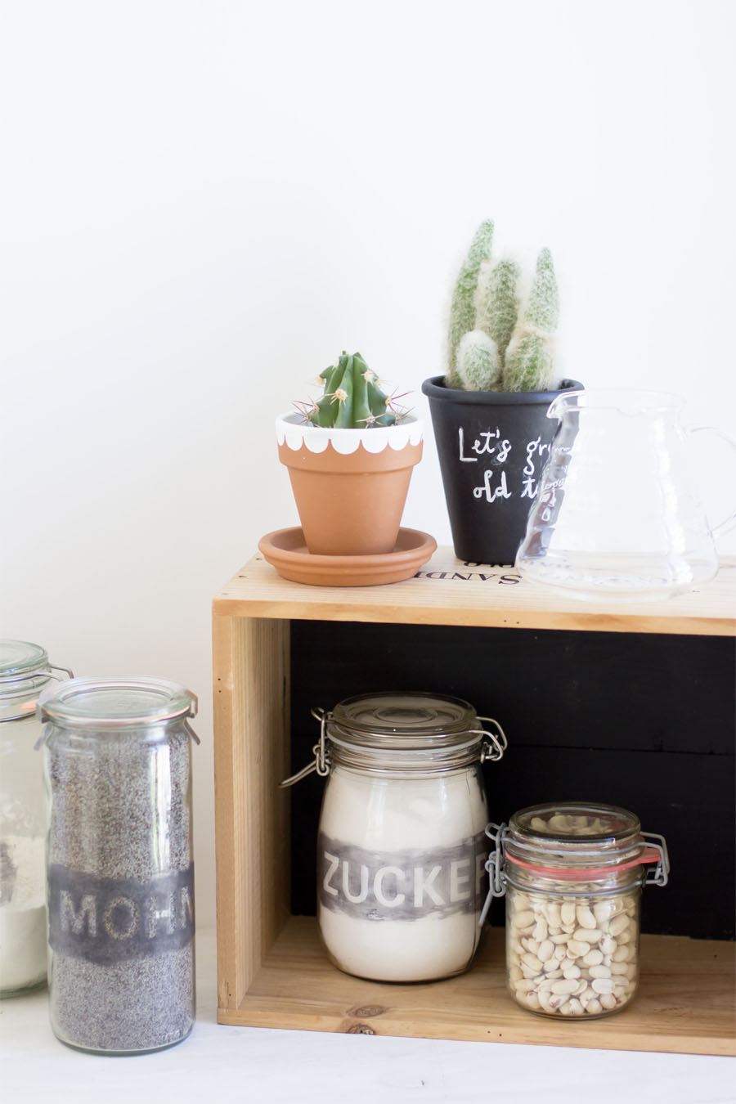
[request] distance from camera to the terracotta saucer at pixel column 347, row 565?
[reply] Roughly 1032mm.
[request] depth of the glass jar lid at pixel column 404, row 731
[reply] About 1060mm.
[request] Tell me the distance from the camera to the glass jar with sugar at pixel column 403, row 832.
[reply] The glass jar with sugar at pixel column 403, row 832 sits about 1054mm away.
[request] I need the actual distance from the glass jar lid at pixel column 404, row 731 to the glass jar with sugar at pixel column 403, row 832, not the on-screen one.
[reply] Straight line: 60mm.
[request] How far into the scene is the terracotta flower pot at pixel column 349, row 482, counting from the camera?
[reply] Close to 1031mm.
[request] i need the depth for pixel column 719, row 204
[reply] Depth: 1154mm.
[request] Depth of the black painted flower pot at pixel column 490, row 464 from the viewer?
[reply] Close to 1073mm.
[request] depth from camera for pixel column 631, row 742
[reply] It's 1158mm away.
